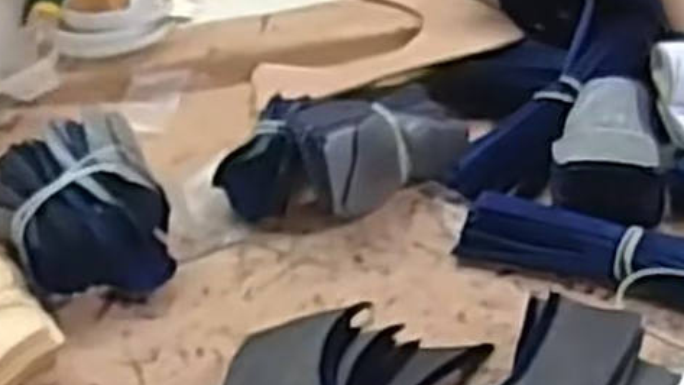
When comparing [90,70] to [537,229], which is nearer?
[537,229]

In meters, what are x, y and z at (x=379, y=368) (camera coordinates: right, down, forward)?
(0.022, 0.099, 0.660)

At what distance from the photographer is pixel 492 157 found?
783mm

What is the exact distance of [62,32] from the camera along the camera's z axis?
3.129 feet

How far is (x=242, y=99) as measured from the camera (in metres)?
0.929

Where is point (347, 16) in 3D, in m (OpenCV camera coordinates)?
(0.005, -0.148, 0.973)

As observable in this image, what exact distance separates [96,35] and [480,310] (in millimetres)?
424

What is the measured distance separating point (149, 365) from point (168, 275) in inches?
2.88

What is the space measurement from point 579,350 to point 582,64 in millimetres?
276

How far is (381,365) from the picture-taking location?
663 mm

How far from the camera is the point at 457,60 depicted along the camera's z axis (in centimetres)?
87.8

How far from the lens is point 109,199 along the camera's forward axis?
2.460 feet

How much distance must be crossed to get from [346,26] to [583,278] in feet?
1.150

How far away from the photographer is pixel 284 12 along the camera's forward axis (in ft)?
3.178

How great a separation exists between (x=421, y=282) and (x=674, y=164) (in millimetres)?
194

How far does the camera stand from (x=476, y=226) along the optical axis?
74.1 centimetres

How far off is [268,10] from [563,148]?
355 mm

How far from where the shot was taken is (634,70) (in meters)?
0.801

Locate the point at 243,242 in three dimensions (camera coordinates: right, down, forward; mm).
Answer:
(-64, 33, 786)
